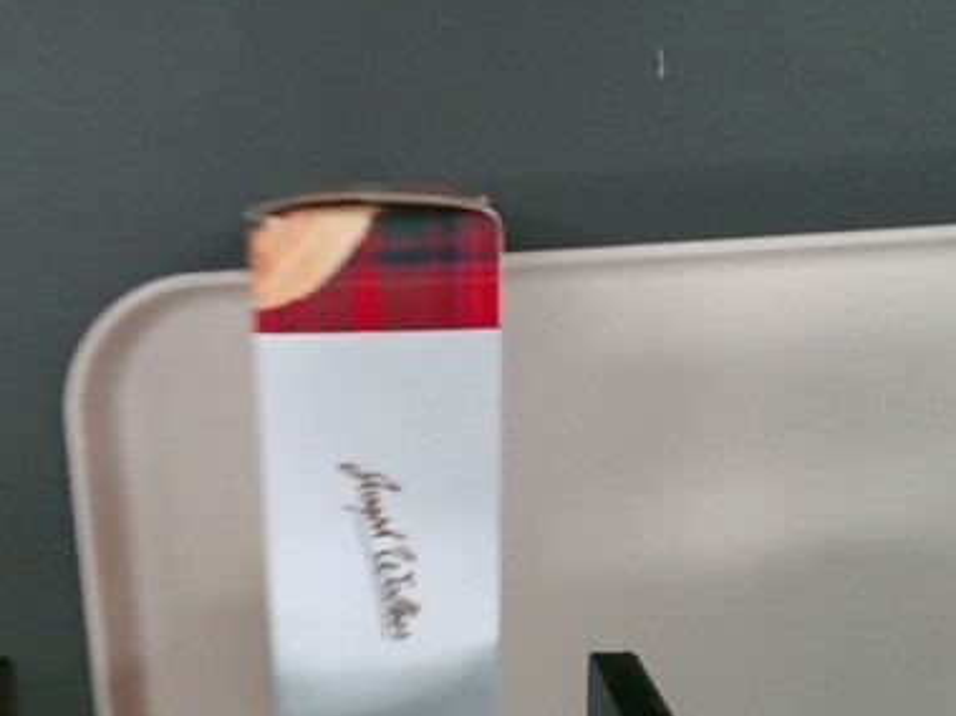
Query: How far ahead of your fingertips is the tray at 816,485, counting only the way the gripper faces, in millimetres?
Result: I'd say 76 millimetres.
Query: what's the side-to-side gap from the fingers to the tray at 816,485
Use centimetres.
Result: Something like 12.2 centimetres to the right.
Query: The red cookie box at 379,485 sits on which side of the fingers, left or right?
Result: right
